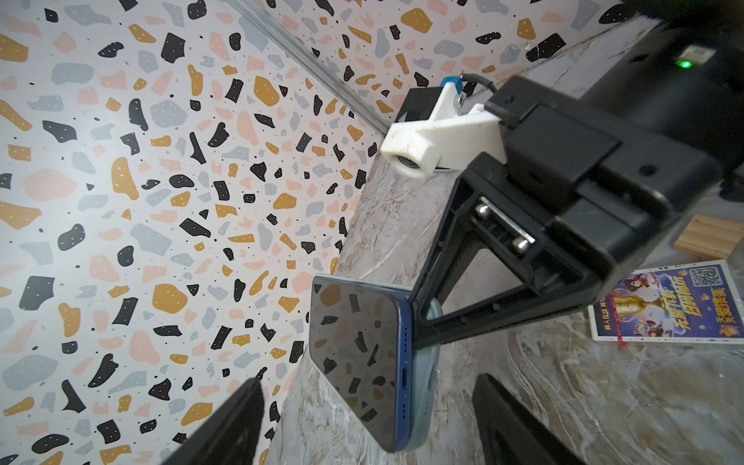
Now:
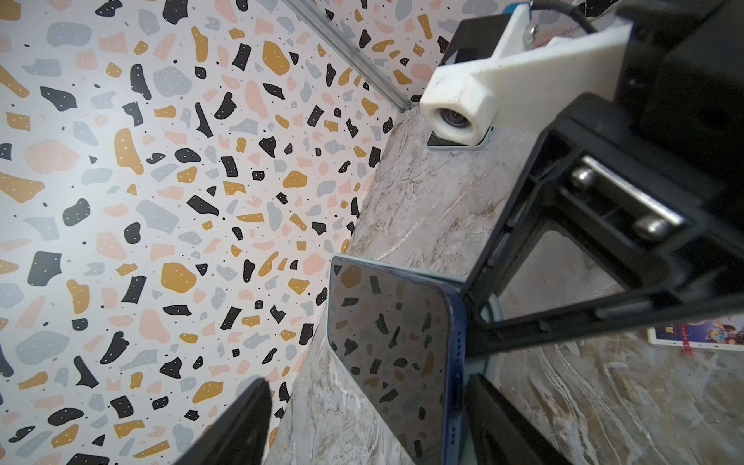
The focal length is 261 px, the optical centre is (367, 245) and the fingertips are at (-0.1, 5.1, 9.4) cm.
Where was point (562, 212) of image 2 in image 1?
[479, 235]
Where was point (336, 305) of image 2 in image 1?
[316, 323]
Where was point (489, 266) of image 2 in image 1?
[429, 276]
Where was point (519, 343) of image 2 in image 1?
[449, 335]
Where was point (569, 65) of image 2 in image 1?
[478, 129]
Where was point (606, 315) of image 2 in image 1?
[499, 307]
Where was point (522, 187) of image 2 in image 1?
[446, 217]
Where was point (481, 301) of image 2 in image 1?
[423, 304]
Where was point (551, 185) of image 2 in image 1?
[464, 216]
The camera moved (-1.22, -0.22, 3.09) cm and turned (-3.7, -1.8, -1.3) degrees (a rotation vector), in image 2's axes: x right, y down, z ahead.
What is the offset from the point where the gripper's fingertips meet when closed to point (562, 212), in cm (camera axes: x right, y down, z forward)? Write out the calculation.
Match in image 1: (479, 235)
Lens distortion: small
With the camera's turn undone = (479, 235) rotated by (3.7, 1.8, 1.3) degrees = (490, 220)
Shift in x = 490 - 562 = -72 px
Pixels from centre = 490 - 367 = 123 px
Depth = (focal length * move right - pixels from centre * move ahead) / shift = (261 * (-1.22) - 123 * 3.09) / (-72) = (-318.42 - 380.07) / (-72) = -698.49 / (-72) = 9.7 cm
Right of the camera = (x - centre x) * depth / focal length = (562 - 367) * 9.7 / 261 = 7.2 cm
Down from the camera = (y - centre y) * depth / focal length = (212 - 245) * 9.7 / 261 = -1.2 cm
From the fingertips = (right, down, depth) - fingertips = (7.2, -1.2, 9.7) - (-0.1, 5.1, 9.4) = (7.3, -6.3, 0.3) cm
If I closed now, would that point be between the fingertips? no
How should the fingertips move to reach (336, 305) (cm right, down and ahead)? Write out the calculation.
Match in image 1: (316, 323)
Lens distortion: small
With the camera's turn undone = (316, 323) rotated by (3.7, 1.8, 1.3) degrees = (324, 304)
Shift in x = 324 - 336 = -12 px
Pixels from centre = 324 - 367 = -43 px
Depth = (focal length * move right - pixels from centre * move ahead) / shift = (261 * (-1.22) - (-43) * 3.09) / (-12) = (-318.42 - (-132.87)) / (-12) = -185.55 / (-12) = 15.5 cm
Right of the camera ≈ -1.8 cm
Down from the camera ≈ 3.3 cm
From the fingertips = (right, down, depth) - fingertips = (-1.8, 3.3, 15.5) - (-0.1, 5.1, 9.4) = (-1.7, -1.8, 6.1) cm
If I closed now, would that point be between the fingertips? no
